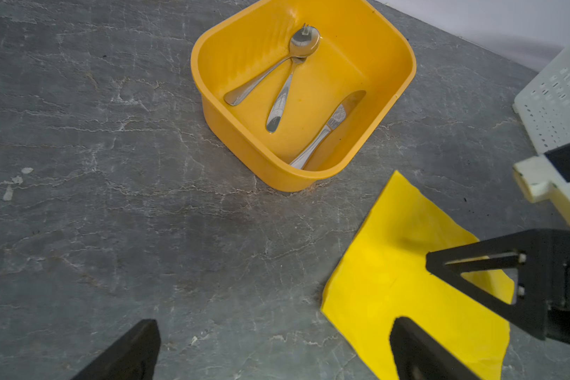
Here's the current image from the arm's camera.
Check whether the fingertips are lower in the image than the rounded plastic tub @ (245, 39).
yes
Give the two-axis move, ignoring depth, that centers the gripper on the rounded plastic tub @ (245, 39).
0.021 m to the left, 0.116 m up
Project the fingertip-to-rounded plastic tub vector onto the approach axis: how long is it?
0.233 m
